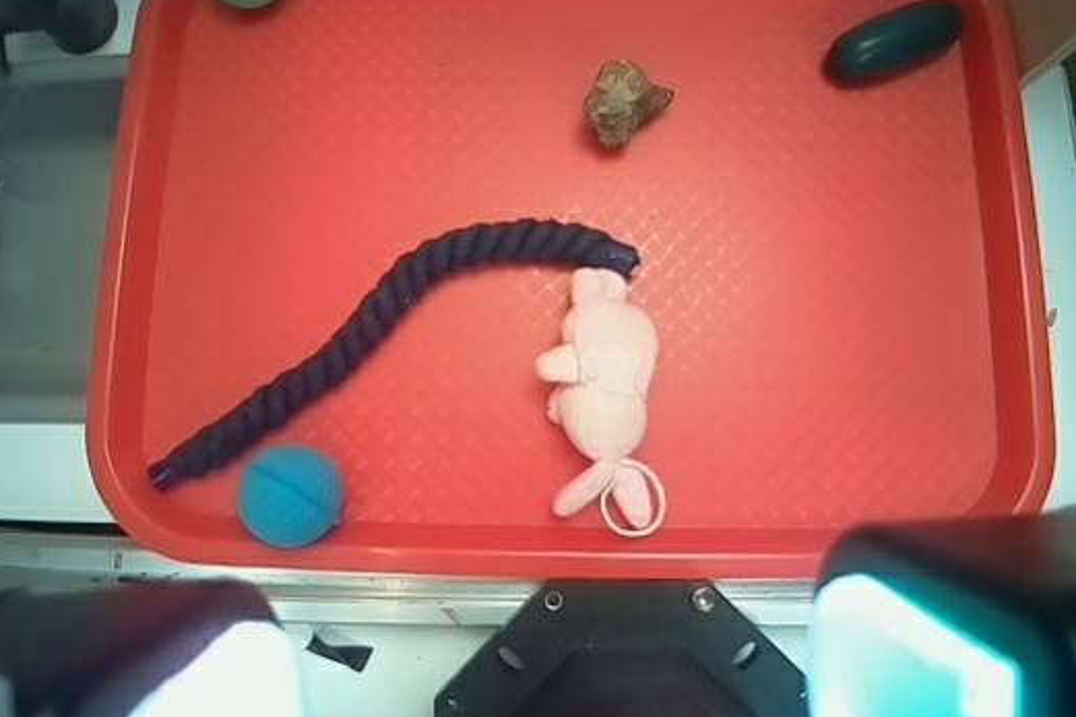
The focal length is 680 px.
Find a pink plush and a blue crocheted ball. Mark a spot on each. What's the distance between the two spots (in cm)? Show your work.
Pink plush: pixel (604, 377), depth: about 26.9 cm
Blue crocheted ball: pixel (290, 496), depth: about 25.4 cm
Offset across the image: about 12.7 cm
Depth offset = 26.9 - 25.4 = 1.5 cm
Total distance = sqrt(offset across the image^2 + depth offset^2) = sqrt(12.7^2 + 1.5^2) = 12.8 cm
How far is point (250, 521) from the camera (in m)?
0.253
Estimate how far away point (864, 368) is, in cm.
30.7
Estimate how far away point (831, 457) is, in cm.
30.3
